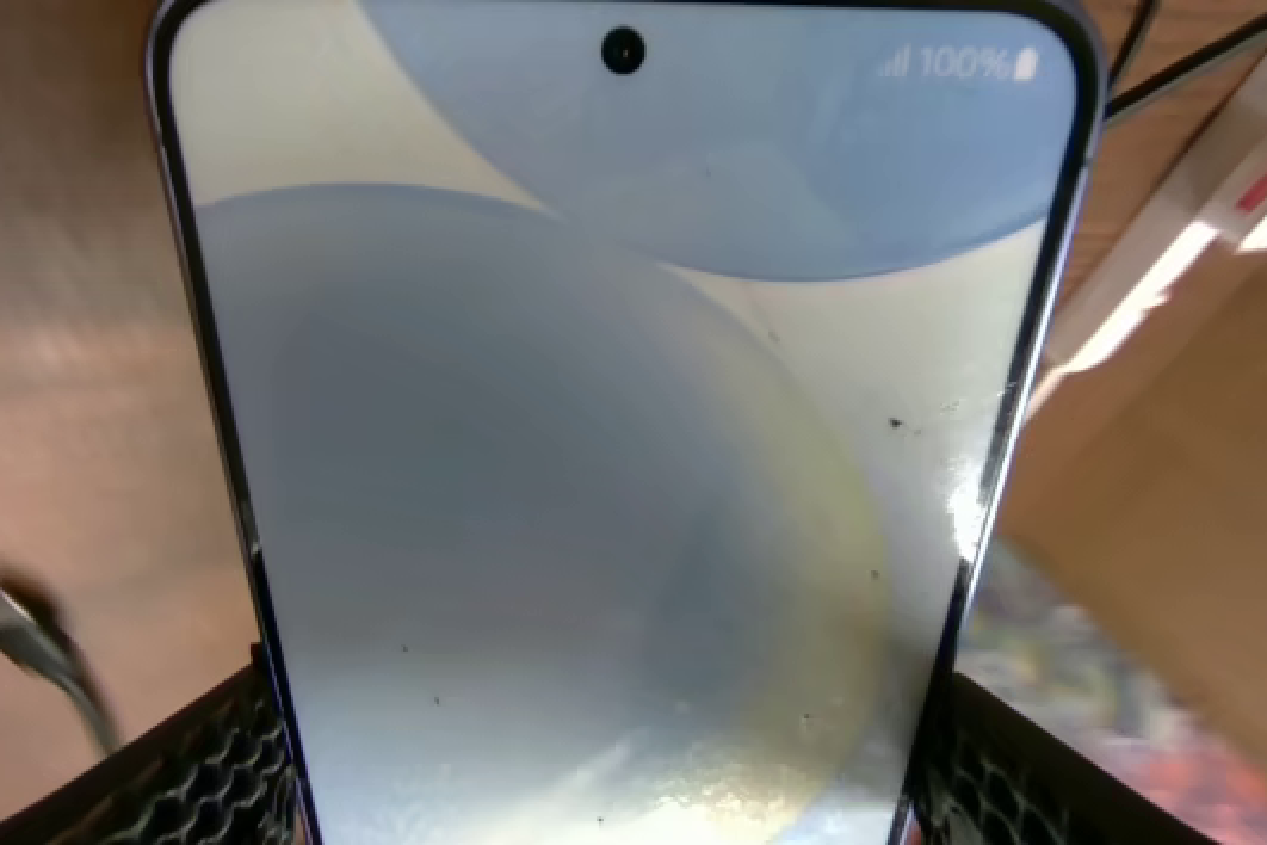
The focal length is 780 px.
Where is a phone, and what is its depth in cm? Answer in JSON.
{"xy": [623, 251], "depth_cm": 6.3}
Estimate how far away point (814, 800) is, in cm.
9.1
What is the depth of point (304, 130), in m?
0.060
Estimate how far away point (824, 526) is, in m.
0.075
